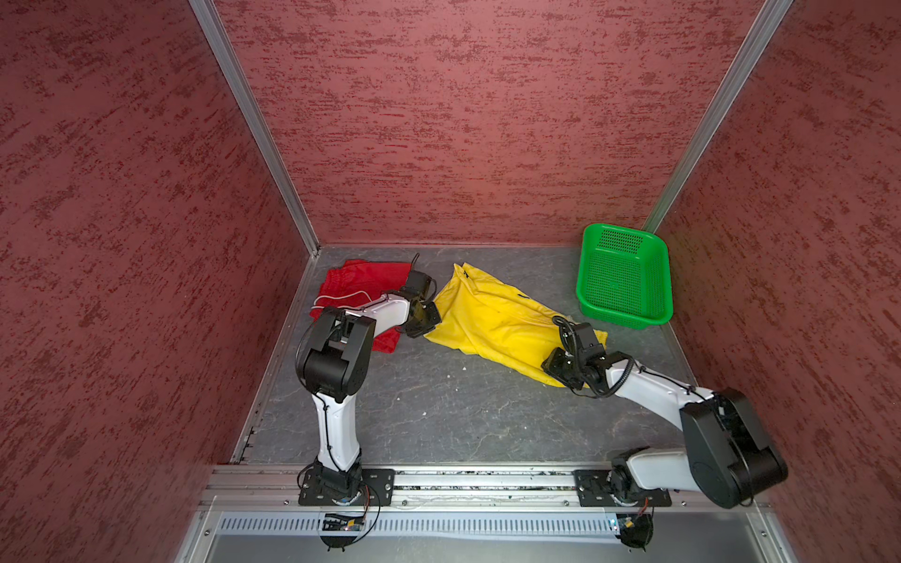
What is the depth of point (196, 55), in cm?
72.2
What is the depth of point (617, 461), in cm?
68.3
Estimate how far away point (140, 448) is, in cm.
59.5
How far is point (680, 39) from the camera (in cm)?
77.3
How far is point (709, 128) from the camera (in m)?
0.915
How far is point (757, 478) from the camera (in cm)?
42.5
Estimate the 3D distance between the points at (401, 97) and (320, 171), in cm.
36.1
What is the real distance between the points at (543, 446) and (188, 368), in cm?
79.9
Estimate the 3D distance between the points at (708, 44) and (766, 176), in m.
0.333
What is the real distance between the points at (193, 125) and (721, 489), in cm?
111.7
